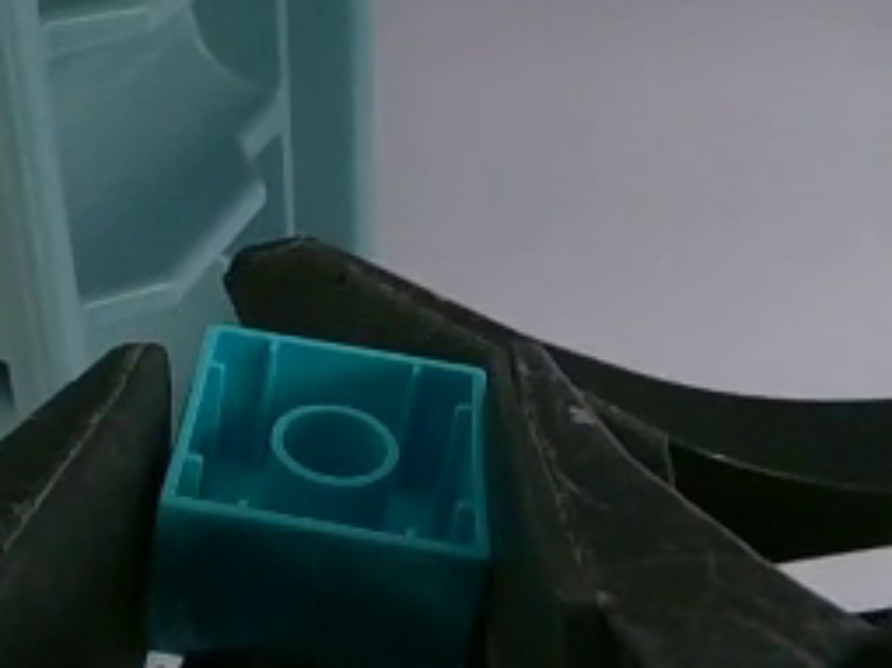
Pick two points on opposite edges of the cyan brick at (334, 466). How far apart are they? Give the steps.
Physical size ~ 3.2 cm
Edges: (301, 664), (355, 347)
Apparent size = sqrt((355 - 301)**2 + (664 - 347)**2) = 322 px
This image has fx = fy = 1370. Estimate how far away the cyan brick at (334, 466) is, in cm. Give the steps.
Depth = focal length * physical size / apparent size = 1370 * 3.2 / 322 = 13.6 cm
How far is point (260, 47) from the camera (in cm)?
68.4
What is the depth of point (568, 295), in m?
0.78
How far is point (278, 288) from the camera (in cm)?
17.8
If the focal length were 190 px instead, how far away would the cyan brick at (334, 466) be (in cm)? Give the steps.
Depth = focal length * physical size / apparent size = 190 * 3.2 / 322 = 1.9 cm
